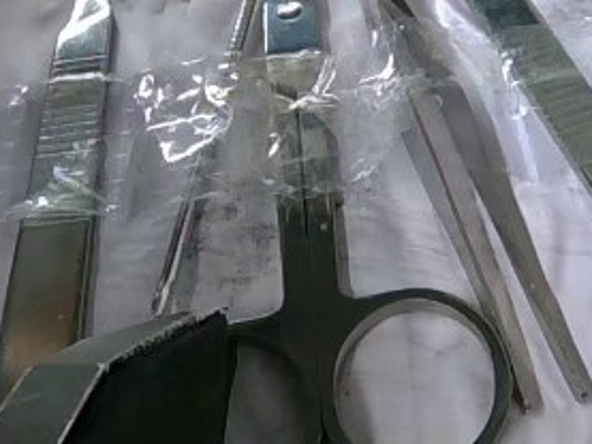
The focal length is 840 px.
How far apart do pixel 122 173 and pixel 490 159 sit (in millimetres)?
54

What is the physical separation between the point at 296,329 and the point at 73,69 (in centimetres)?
6.9

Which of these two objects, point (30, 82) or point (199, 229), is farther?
point (30, 82)

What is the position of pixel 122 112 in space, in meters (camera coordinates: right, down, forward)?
(-0.027, -0.017, 0.140)

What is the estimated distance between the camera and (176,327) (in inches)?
3.87

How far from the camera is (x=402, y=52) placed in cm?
13.8

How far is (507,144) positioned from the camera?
0.400 feet

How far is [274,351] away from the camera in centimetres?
10.6

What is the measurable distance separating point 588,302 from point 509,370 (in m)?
0.015

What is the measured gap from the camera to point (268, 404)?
102 millimetres

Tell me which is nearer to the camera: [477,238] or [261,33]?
[477,238]

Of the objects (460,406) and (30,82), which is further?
(30,82)

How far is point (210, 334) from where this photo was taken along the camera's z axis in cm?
10.1

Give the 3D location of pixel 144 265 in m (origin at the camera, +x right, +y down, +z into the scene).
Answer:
(-0.020, 0.006, 0.117)

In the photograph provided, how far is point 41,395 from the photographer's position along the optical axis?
7.5 centimetres

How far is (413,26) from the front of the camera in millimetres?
143

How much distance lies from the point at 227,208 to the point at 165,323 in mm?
26
